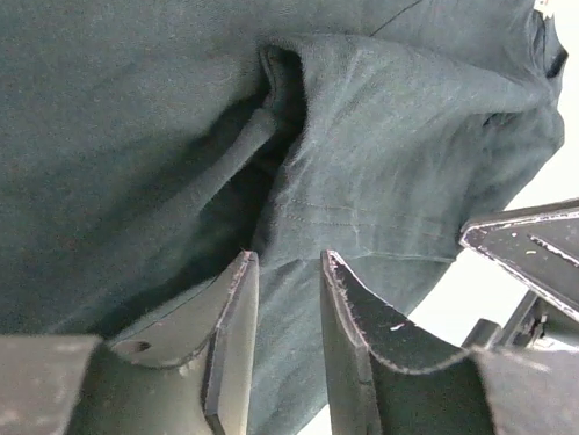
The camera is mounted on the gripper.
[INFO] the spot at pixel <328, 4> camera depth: 16 cm
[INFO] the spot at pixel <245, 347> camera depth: 11 cm
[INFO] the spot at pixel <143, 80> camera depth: 12 cm
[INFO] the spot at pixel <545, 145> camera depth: 34 cm
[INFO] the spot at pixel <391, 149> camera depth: 21 cm
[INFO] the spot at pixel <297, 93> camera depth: 15 cm
